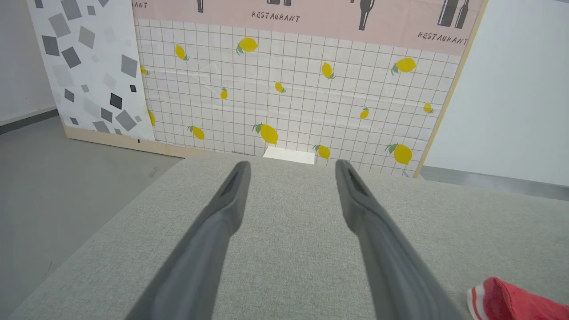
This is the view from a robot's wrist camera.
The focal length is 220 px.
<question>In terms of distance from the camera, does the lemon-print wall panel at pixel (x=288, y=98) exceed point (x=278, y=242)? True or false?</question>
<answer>True.</answer>
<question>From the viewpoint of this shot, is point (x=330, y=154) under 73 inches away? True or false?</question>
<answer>True.</answer>
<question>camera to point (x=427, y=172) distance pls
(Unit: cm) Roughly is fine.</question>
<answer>~114 centimeters.</answer>
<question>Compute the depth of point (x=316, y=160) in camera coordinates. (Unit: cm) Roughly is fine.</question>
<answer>~101 centimeters.</answer>
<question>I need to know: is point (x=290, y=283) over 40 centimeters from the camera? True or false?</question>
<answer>False.</answer>
